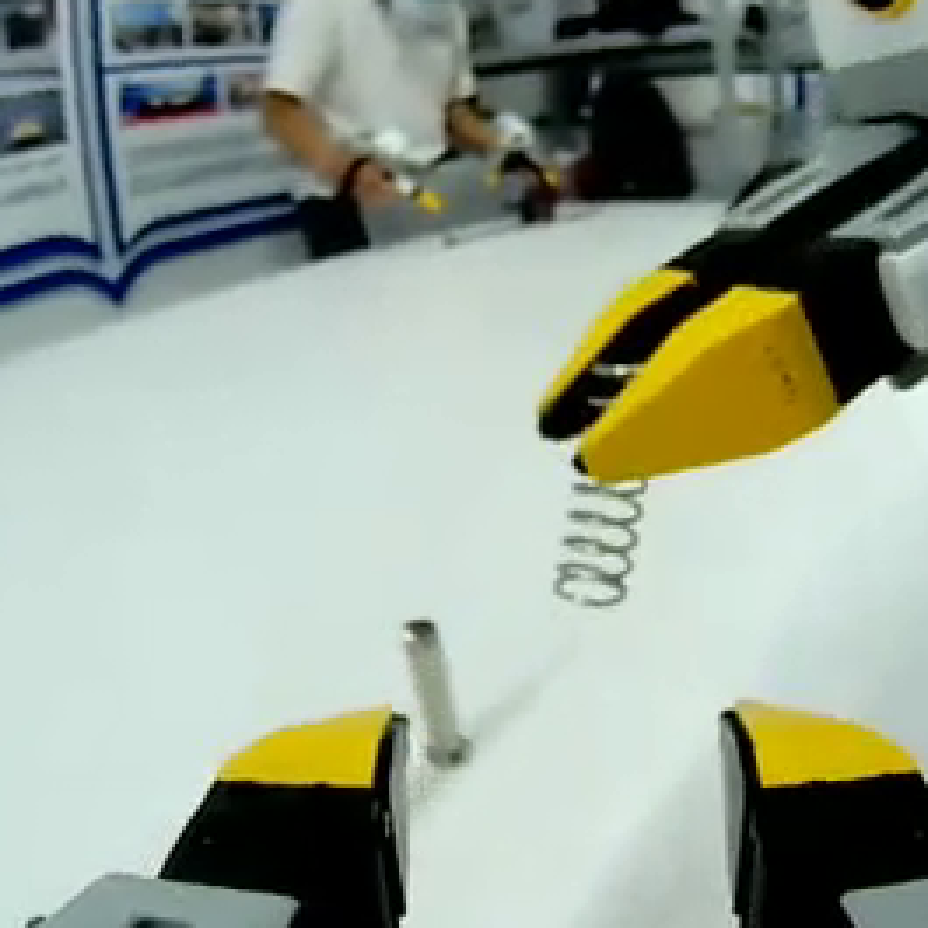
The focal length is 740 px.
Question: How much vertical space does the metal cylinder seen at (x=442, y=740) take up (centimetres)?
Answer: 5.7 cm

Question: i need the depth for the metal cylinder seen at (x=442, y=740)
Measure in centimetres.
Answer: 22.5 cm

